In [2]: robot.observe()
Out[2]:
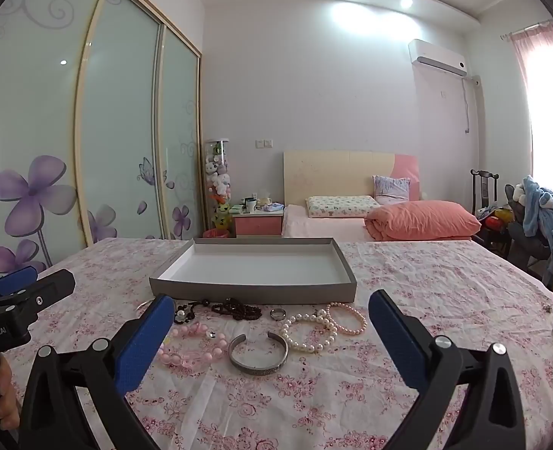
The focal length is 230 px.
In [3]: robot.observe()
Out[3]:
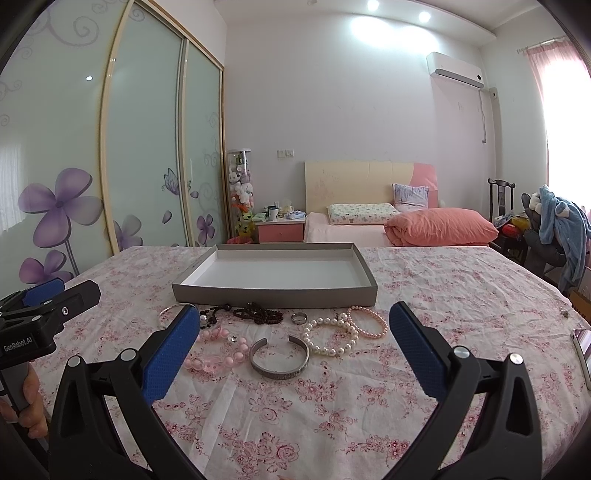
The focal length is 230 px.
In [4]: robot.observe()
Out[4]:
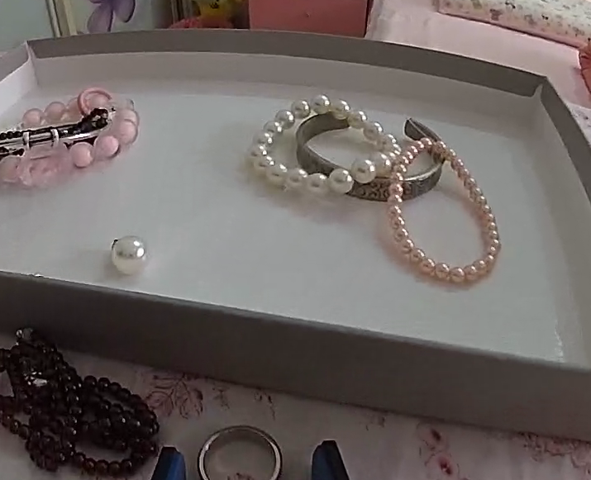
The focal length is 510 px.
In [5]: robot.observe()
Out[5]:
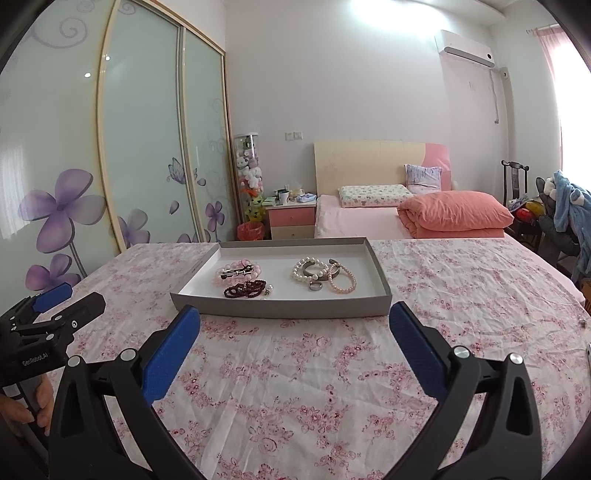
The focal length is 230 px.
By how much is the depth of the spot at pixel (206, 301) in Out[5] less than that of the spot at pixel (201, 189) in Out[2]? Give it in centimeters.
212.7 cm.
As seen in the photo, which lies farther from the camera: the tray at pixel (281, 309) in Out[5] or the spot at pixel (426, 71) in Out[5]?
The spot at pixel (426, 71) in Out[5].
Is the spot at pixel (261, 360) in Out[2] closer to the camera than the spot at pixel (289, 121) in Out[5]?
Yes.
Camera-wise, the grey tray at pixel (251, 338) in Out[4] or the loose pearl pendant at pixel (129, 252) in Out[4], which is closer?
The grey tray.
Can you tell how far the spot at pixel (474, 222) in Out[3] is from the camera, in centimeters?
109.2 cm.
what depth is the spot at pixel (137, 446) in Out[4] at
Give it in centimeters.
12.0 cm.
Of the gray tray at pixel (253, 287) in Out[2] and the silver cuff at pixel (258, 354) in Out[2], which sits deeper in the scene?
The gray tray.
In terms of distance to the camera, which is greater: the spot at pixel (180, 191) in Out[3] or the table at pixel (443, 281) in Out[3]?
The spot at pixel (180, 191) in Out[3].
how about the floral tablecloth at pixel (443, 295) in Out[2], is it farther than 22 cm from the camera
Yes.
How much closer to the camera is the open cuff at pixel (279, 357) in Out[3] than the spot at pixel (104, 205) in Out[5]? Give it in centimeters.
54.2 cm.
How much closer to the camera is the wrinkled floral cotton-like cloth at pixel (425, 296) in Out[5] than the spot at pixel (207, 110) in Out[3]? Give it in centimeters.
155.0 cm.
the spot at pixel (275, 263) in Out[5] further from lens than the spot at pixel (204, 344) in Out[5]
Yes.
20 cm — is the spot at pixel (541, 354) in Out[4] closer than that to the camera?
Yes.
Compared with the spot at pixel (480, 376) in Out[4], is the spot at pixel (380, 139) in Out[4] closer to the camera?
No.
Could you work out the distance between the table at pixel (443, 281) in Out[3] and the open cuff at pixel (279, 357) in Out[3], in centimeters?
33.5 cm.
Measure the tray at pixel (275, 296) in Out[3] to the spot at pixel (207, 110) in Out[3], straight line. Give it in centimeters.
220.8 cm.
